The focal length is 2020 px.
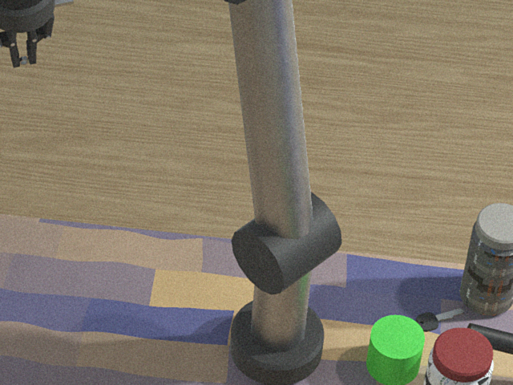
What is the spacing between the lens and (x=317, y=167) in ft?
10.369

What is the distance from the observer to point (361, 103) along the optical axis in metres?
3.256

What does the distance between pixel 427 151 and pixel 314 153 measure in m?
0.180

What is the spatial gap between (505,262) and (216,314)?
0.316 m

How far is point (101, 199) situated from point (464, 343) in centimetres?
117.6

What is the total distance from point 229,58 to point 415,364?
1275 millimetres

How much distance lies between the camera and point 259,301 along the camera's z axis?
2061mm

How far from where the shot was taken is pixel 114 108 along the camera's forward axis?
322.0 centimetres

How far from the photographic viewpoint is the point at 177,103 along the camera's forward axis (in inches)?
127.32

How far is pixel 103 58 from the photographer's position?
3291 millimetres

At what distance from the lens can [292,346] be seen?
2.107m

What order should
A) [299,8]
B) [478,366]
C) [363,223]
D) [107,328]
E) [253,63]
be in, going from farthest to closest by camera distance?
[299,8]
[363,223]
[107,328]
[478,366]
[253,63]

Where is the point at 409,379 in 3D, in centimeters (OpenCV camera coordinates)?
(16.2, 19.7, 212.9)

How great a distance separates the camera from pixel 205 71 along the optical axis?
129.29 inches

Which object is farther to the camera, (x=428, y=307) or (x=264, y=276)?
(x=428, y=307)

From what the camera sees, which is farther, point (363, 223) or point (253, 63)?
point (363, 223)

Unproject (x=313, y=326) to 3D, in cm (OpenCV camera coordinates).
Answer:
(6.0, 14.2, 213.1)
